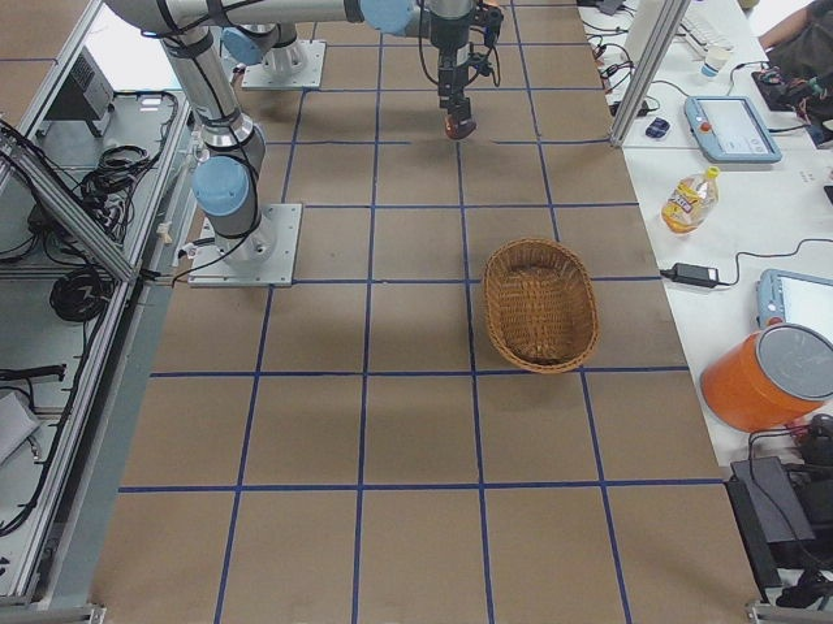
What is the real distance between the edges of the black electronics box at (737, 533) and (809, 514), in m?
0.13
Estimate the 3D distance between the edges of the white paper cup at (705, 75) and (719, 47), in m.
0.11
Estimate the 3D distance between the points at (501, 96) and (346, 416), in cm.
110.9
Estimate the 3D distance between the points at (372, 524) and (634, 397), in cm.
60.5
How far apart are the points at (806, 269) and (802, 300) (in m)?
0.14
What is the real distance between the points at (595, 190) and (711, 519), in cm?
83.6
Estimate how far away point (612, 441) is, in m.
0.98
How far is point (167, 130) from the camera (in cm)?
241.5
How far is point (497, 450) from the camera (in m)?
0.98
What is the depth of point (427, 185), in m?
1.34
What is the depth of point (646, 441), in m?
0.98
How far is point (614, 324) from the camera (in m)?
1.12
